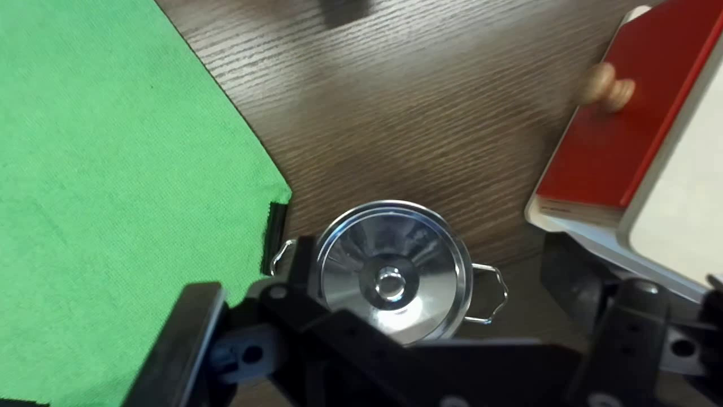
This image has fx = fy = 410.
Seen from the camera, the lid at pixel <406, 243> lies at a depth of 0.258 m.
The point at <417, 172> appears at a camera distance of 0.277 m.
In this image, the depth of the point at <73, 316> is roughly 0.292 m.
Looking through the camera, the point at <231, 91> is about 0.276 m away.
